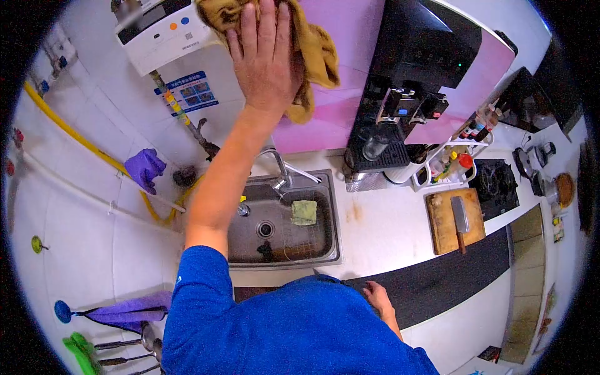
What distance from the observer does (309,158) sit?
92.3cm

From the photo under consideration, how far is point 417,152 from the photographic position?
0.650 m

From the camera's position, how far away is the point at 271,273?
82.6cm

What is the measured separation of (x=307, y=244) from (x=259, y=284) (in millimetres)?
302

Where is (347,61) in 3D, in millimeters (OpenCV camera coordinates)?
(75, -192, 241)

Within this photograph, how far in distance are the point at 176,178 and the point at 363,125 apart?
887 millimetres

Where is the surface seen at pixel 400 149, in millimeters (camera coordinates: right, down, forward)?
(277, -104, 467)

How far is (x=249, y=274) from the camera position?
0.819 m

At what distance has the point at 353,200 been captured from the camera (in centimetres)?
87.3

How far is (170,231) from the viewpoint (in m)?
0.688

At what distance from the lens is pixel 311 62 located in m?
0.188

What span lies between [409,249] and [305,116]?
797 mm

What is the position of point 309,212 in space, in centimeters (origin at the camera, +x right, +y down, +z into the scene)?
(5.4, 12.3, 94.5)

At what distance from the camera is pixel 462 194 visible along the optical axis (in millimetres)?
843

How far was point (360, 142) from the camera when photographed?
465 millimetres
